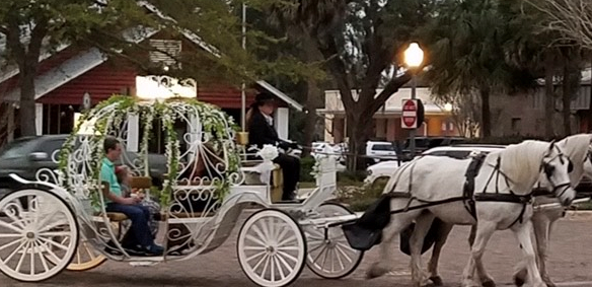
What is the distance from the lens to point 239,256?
13739 mm

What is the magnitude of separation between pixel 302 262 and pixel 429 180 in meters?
1.76

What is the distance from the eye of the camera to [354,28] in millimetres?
45516

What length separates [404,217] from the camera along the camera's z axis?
551 inches

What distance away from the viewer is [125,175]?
14402 millimetres

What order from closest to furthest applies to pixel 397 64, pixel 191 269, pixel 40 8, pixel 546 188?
pixel 546 188, pixel 191 269, pixel 40 8, pixel 397 64

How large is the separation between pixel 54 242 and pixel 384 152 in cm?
3901

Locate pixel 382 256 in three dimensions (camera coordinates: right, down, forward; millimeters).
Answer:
(996, 1294, 13933)

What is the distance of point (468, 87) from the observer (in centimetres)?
4137

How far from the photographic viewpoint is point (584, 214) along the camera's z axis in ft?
84.1

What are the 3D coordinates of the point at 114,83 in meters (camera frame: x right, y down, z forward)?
(-6.25, -2.05, 41.66)

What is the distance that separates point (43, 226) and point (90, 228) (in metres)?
0.53

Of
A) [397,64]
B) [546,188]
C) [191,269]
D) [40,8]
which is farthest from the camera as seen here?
[397,64]

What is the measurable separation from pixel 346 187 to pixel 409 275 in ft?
46.8

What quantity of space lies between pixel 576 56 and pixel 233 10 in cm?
1317

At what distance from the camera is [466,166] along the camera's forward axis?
13.9 m

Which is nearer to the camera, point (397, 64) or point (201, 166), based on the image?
point (201, 166)

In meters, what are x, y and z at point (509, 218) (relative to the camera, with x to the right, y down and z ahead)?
(2.33, 0.82, 13.22)

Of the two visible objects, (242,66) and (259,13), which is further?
(259,13)

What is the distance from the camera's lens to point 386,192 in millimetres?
14245

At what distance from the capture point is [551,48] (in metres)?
38.0

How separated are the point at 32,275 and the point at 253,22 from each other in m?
34.6

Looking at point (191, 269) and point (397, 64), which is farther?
point (397, 64)
